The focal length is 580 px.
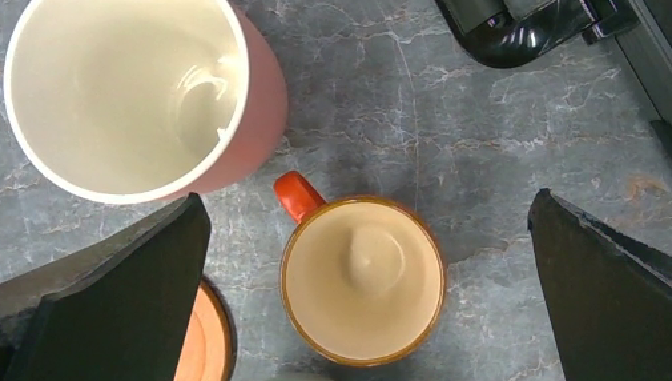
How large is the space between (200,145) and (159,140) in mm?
26

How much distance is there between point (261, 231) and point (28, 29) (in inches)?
5.35

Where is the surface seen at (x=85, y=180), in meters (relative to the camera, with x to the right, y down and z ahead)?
(-0.081, -0.004, 0.192)

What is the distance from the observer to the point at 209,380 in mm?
284

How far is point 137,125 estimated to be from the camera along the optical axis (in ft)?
0.812

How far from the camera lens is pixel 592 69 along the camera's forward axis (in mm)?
262

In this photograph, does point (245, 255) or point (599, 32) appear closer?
point (599, 32)

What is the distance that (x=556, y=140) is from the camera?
0.870 feet

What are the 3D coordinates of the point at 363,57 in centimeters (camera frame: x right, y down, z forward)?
(1.4, -6.5, 27.7)

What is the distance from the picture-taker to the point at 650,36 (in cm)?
21.0

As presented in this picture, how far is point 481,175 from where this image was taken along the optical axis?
271mm

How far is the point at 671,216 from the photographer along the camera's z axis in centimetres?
25.9

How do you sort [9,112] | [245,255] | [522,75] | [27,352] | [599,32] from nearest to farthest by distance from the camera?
[27,352] → [9,112] → [599,32] → [522,75] → [245,255]

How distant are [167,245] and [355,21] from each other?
18.6 centimetres

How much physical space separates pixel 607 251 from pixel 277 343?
21.0 cm

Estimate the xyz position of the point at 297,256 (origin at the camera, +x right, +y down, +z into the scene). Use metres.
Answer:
(-0.015, 0.025, 0.231)

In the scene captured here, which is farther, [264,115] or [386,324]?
[386,324]

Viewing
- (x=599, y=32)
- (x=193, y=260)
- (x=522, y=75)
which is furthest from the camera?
(x=522, y=75)

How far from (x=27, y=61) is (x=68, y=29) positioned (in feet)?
0.058

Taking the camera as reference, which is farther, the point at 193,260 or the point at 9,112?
the point at 9,112

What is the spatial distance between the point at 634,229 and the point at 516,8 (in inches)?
4.65

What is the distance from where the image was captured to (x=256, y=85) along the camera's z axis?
192mm

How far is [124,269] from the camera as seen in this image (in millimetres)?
104
